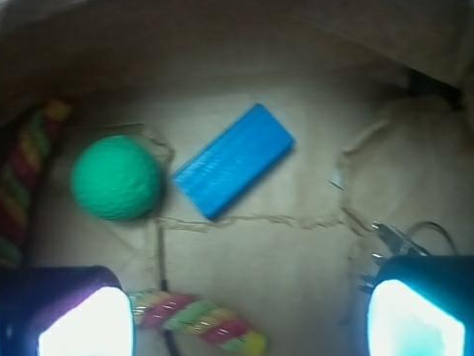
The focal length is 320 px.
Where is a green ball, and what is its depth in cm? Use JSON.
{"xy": [117, 177], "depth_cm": 14.3}
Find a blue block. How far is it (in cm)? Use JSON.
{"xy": [233, 160], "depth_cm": 16.9}
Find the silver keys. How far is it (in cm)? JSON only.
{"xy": [401, 241], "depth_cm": 17.4}
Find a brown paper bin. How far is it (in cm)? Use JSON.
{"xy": [235, 4], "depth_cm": 13.9}
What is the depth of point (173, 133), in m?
0.19
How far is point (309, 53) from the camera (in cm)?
17.7
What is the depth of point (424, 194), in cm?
17.6
